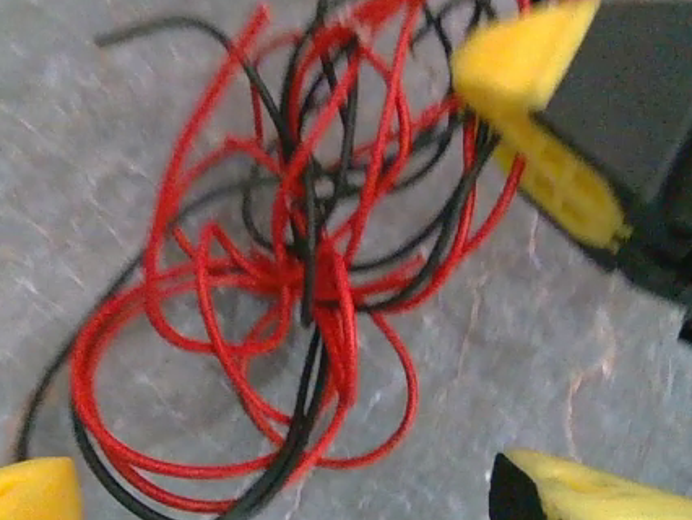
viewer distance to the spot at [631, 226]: 16 cm.
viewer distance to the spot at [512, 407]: 28 cm.
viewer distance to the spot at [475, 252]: 30 cm.
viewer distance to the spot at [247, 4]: 28 cm.
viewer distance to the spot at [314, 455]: 19 cm.
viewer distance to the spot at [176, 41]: 25 cm.
